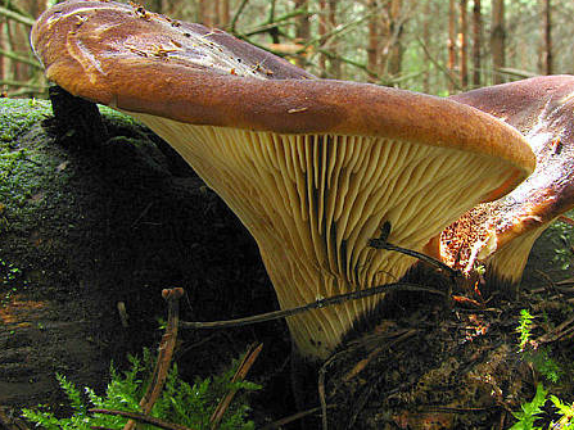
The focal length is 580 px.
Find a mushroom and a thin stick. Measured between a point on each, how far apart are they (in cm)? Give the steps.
Mushroom: pixel (289, 150), depth: about 14.0 cm
Thin stick: pixel (311, 306), depth: about 16.6 cm
Offset across the image: about 4.3 cm
Depth offset = 16.6 - 14.0 = 2.6 cm
Total distance = sqrt(offset across the image^2 + depth offset^2) = sqrt(4.3^2 + 2.6^2) = 5.0 cm
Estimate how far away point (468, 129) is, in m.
0.13
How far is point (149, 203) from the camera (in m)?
0.19
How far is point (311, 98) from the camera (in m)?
0.12
